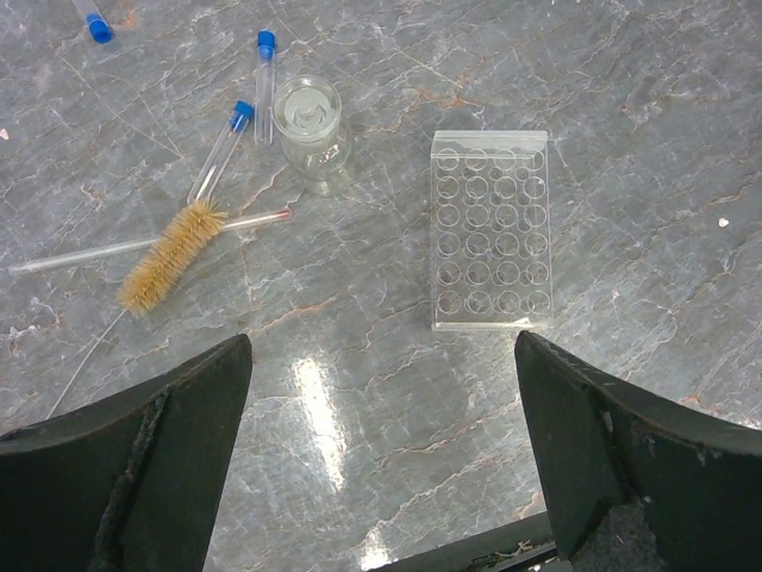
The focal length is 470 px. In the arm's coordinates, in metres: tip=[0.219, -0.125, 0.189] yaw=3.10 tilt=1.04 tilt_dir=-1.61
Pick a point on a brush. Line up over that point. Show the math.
Brush: at (199, 221)
Where the gripper would land: (385, 356)
Error right in the image ≈ -0.126 m
Error up in the image ≈ 0.091 m
Image right, in the arm's axes = (cos(yaw), sin(yaw)) = (cos(3.10), sin(3.10)) = (-0.999, 0.042)
Image up, in the arm's axes = (-sin(yaw), cos(yaw)) = (-0.042, -0.999)
Move = error right × image right + error up × image up = -0.126 × (-0.999, 0.042) + 0.091 × (-0.042, -0.999) = (0.122, -0.096) m
Target = tip + move = (0.219, -0.125) + (0.122, -0.096) = (0.341, -0.221) m
Distance to move = √(0.122² + (-0.096)²) = 0.155 m
Lined up already (within 0.02 m)? 0.155 ≥ 0.02, so no
